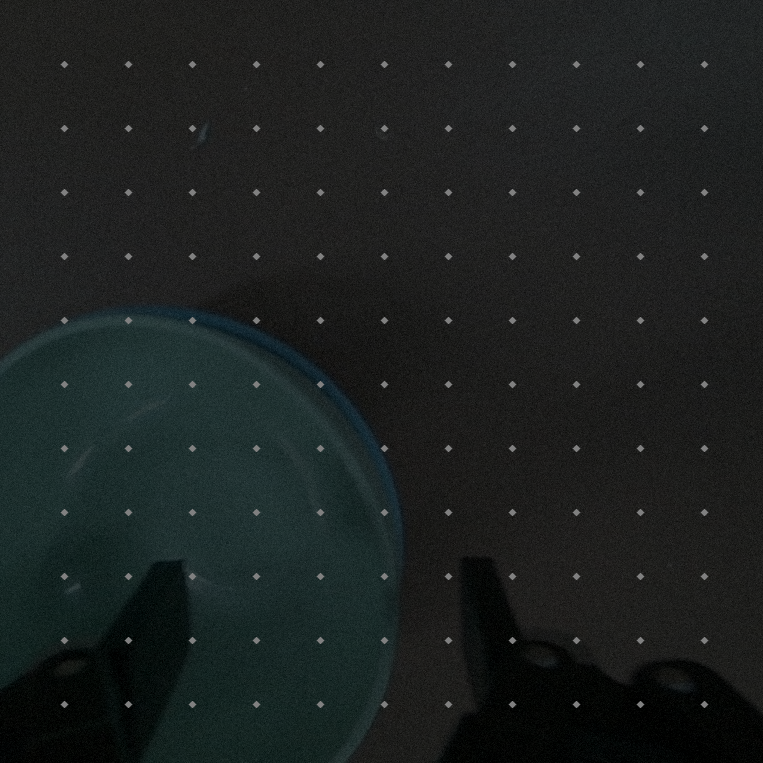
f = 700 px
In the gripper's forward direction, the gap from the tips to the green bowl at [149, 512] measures 0.07 meters.
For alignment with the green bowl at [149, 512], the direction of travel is left.
